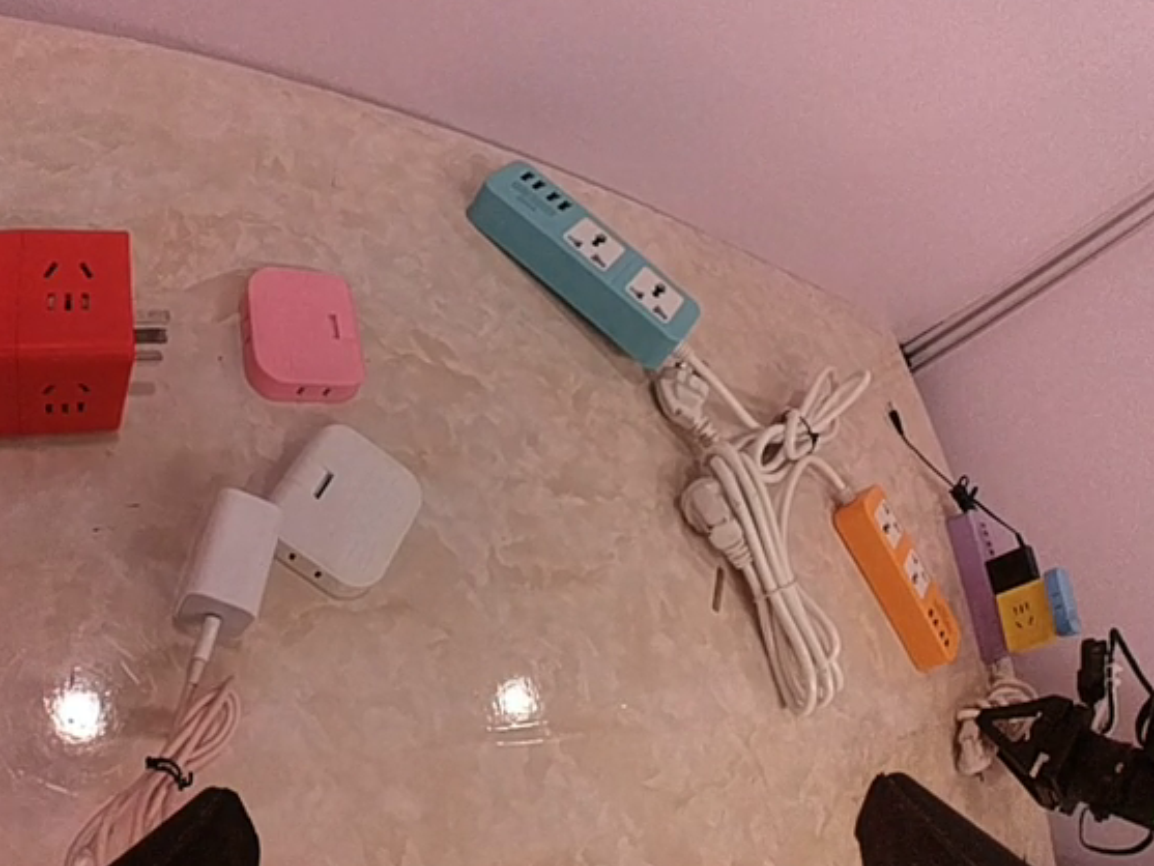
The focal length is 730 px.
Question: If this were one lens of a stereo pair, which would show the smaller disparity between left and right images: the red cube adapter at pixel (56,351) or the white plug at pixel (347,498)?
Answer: the white plug

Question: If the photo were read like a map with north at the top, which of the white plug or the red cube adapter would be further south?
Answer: the white plug

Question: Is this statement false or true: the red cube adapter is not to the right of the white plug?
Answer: true

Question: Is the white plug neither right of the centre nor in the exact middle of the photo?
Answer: yes

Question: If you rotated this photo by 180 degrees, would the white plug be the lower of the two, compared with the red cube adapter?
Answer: no

